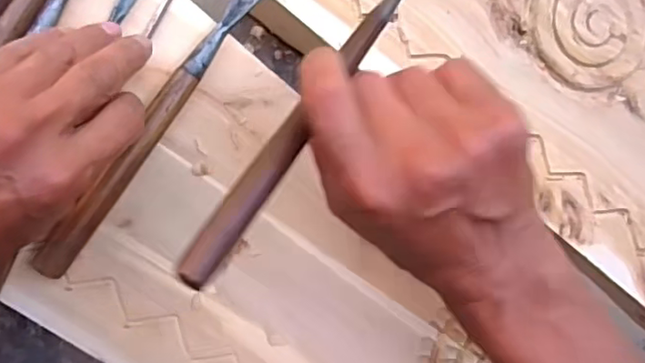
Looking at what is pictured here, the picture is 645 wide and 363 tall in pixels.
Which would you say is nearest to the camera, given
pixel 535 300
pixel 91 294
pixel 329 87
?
pixel 329 87

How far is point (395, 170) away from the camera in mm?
247

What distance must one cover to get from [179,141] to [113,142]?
8.8cm

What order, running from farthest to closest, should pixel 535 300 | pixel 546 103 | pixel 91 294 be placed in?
pixel 546 103 > pixel 91 294 > pixel 535 300

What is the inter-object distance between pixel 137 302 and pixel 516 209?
0.230 m

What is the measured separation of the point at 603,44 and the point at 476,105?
23.0 centimetres

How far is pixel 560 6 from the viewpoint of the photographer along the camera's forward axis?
42.4cm

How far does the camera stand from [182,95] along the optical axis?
0.355 m

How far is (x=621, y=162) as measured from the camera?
1.420 feet

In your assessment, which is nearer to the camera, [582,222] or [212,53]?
[212,53]

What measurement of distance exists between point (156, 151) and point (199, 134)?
2.9 cm

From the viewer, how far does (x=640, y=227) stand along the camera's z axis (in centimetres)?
43.6

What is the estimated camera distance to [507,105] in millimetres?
260

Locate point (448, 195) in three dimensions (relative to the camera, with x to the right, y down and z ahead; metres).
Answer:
(0.052, 0.006, 0.248)

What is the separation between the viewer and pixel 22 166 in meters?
0.255

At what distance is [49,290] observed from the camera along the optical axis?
1.139ft

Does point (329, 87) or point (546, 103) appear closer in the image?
point (329, 87)

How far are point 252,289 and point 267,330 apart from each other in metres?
0.028

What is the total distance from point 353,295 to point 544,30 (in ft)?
0.751

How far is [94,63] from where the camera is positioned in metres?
0.287

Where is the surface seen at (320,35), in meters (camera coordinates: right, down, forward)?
(-0.002, -0.095, 0.382)

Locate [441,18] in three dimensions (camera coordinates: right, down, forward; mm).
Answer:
(80, -111, 404)

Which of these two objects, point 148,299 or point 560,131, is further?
point 560,131
